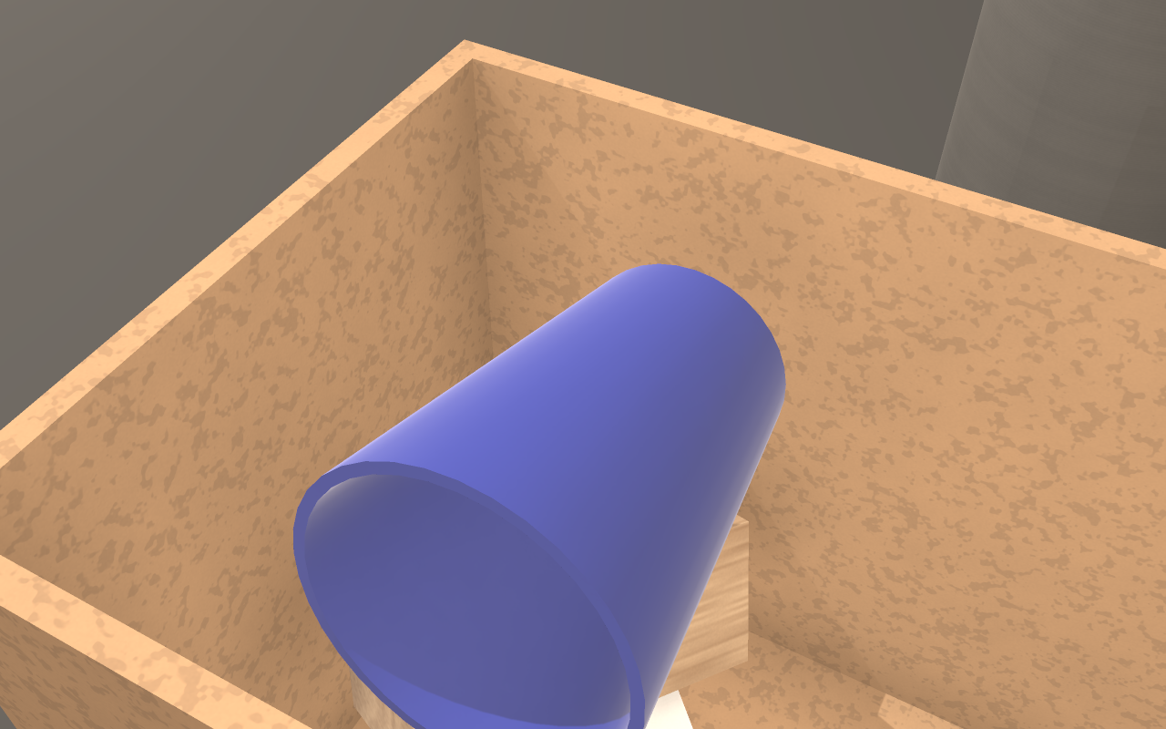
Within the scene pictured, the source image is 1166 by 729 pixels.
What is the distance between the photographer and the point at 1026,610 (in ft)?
1.197

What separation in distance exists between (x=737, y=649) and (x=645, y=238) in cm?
13.3

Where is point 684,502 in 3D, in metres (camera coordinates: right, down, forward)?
(0.021, 0.028, 0.236)

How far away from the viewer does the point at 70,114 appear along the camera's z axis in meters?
0.697

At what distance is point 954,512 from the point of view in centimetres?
35.3

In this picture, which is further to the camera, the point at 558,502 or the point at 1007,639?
the point at 1007,639

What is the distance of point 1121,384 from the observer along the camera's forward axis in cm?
29.4

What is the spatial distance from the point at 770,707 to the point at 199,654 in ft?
0.696

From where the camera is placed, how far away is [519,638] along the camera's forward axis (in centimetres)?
27.7

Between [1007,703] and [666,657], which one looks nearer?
[666,657]

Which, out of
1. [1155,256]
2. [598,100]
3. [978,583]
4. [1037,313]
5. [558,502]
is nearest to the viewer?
[558,502]

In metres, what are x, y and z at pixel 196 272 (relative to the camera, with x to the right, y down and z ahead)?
(-0.088, -0.021, 0.265)

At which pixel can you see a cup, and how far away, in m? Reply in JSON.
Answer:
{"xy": [587, 475], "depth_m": 0.220}

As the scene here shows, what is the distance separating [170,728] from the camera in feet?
0.658

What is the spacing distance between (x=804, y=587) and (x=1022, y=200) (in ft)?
0.511

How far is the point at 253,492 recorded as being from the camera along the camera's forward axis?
308 millimetres

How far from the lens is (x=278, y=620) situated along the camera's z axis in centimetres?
34.3

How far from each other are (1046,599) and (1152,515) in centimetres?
5.3
